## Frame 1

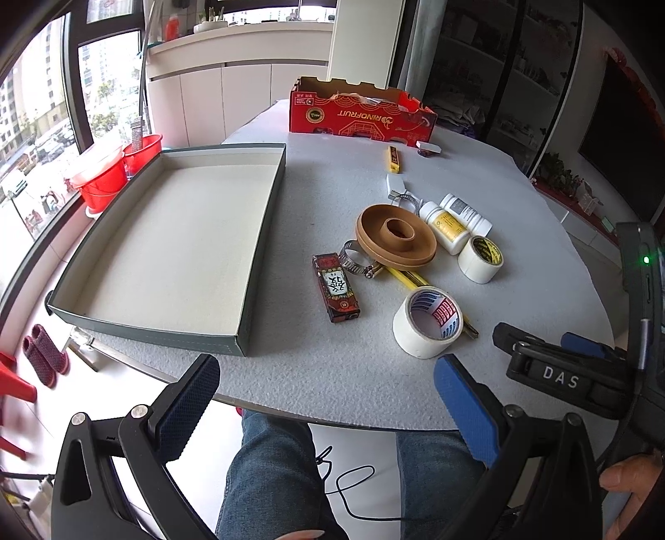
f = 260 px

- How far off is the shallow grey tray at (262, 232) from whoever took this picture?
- 0.214 metres
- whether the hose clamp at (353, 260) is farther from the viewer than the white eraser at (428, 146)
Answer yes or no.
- no
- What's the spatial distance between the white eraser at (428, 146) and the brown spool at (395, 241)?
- 0.348 metres
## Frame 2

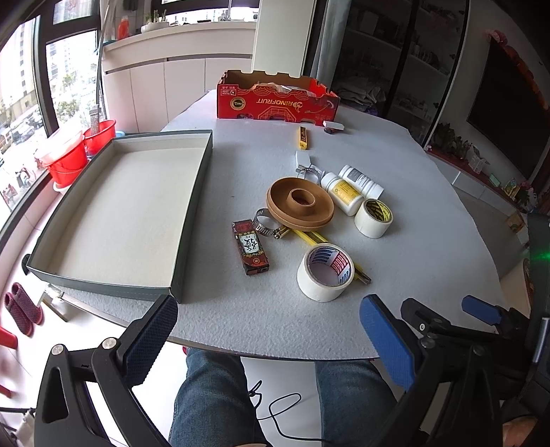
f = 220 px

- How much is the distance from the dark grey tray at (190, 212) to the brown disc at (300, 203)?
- 0.134 metres
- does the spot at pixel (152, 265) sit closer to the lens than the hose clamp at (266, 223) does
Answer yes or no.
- yes
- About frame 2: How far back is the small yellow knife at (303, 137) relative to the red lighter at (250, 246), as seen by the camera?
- 0.202 metres
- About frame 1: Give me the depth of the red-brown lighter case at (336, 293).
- 0.207 metres
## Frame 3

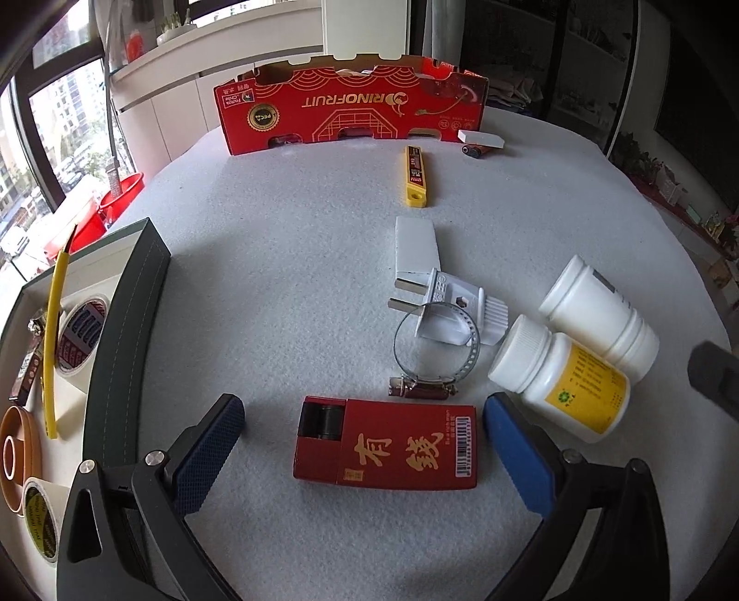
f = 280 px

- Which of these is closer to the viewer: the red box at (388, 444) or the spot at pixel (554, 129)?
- the red box at (388, 444)
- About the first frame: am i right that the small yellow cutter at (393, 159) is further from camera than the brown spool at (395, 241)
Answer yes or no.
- yes
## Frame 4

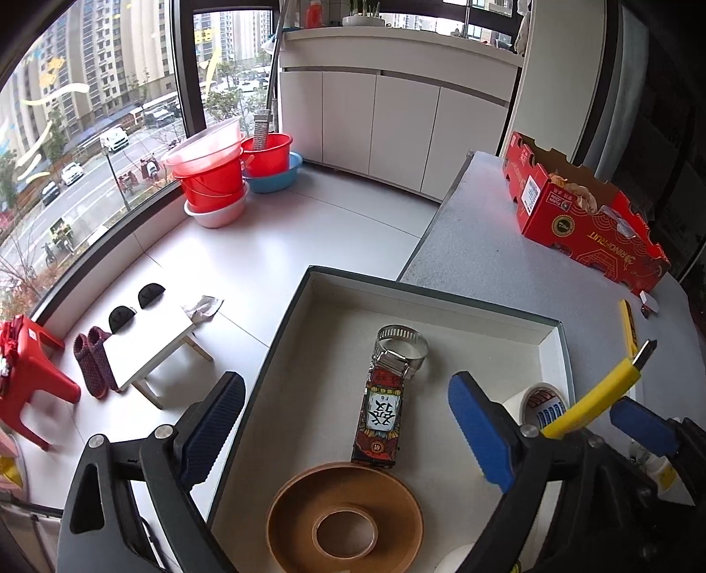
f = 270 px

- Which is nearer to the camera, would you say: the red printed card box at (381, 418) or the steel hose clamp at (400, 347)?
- the red printed card box
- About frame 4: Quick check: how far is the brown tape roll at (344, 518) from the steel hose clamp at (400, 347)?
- 0.109 metres
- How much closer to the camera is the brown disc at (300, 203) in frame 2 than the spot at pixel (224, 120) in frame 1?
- 0.884 metres
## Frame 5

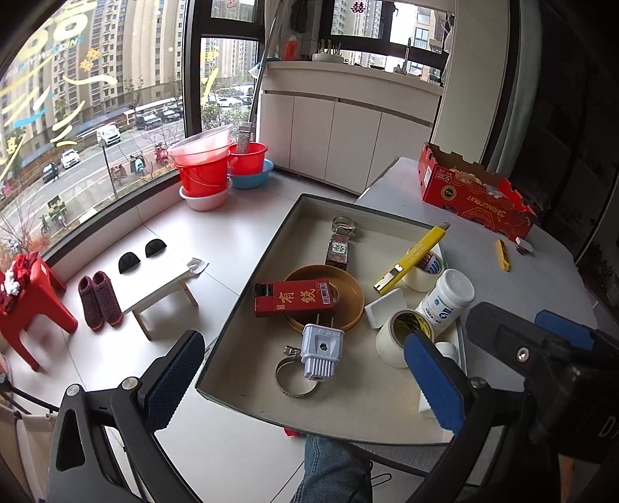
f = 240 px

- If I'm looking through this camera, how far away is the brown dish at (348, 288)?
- 0.242 metres
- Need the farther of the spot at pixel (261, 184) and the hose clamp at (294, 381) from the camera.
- the spot at pixel (261, 184)
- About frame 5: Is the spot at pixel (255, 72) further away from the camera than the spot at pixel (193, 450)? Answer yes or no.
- yes
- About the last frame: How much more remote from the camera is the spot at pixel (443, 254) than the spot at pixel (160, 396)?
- 0.208 metres
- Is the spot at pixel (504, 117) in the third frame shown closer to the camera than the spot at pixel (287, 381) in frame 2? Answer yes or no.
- yes
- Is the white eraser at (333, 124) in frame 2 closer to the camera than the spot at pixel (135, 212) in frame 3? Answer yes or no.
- no
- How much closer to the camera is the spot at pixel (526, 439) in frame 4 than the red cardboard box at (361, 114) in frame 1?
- 0.344 metres
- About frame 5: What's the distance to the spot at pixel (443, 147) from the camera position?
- 0.879 metres
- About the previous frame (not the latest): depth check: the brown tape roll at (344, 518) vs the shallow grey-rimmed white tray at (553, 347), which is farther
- the shallow grey-rimmed white tray
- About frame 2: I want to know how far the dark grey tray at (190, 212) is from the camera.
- 0.226 metres
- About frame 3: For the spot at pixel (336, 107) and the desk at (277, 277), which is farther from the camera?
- the spot at pixel (336, 107)
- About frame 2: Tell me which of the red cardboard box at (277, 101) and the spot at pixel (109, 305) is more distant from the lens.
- the red cardboard box at (277, 101)
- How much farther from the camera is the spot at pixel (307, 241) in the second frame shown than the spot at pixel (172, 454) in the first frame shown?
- 0.189 metres
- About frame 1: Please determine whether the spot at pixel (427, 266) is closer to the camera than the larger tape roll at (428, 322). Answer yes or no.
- no
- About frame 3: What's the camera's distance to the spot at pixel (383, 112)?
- 0.242 metres
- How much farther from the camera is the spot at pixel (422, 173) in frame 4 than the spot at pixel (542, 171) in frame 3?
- 0.884 metres
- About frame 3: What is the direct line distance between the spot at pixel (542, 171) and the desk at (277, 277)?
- 0.308 metres
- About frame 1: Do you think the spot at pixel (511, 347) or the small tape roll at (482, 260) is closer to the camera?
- the spot at pixel (511, 347)
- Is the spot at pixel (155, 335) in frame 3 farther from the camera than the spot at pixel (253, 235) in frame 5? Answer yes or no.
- no
